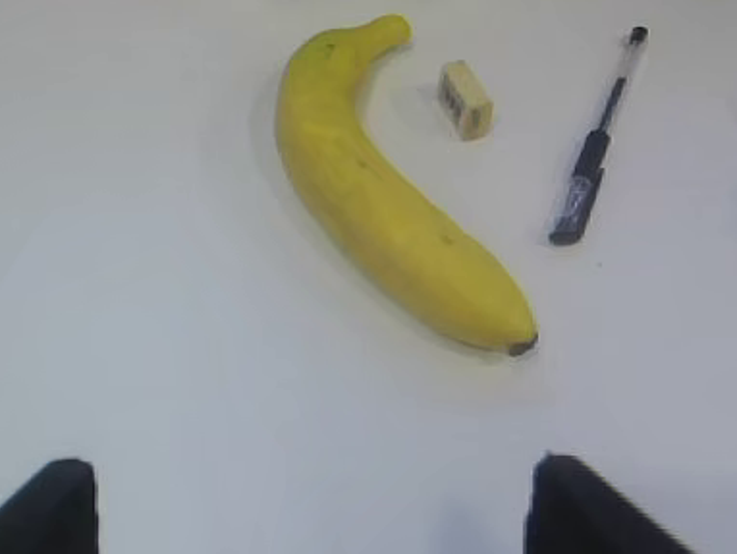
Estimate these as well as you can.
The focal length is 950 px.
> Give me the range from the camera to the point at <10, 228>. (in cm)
41.9
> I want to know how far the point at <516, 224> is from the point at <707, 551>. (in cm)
15.5
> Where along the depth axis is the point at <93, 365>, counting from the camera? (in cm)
38.0
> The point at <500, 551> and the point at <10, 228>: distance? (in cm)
25.1
